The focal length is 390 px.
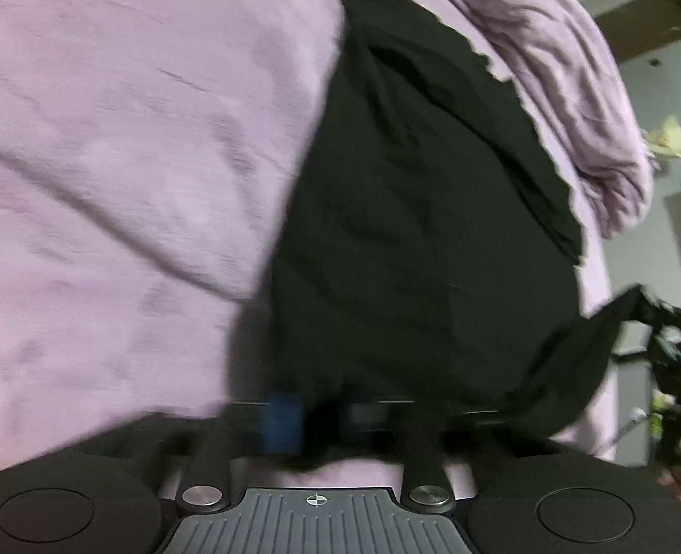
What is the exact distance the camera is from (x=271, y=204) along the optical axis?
17.8cm

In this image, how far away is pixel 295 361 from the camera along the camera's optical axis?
0.152 metres

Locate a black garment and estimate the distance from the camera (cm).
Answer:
(416, 218), 23.0 cm

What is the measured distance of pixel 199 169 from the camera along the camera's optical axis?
6.21 inches

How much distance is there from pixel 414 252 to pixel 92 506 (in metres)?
0.199

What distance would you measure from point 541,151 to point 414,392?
0.483 m

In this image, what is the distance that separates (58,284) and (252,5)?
0.687 ft

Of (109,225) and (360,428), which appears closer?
(360,428)

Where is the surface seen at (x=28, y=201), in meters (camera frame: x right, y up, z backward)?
(-0.117, 0.030, -0.107)

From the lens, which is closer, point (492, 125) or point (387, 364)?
point (387, 364)

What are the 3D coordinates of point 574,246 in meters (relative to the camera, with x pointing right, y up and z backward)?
(0.333, 0.045, -0.473)

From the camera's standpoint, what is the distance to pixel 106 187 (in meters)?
0.129

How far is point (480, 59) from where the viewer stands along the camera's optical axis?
43.1 centimetres

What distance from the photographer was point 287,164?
189 mm

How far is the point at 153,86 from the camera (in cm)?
14.8

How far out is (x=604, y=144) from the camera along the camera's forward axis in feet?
2.191

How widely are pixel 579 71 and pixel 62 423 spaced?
0.913m

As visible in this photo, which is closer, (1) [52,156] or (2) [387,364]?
(1) [52,156]
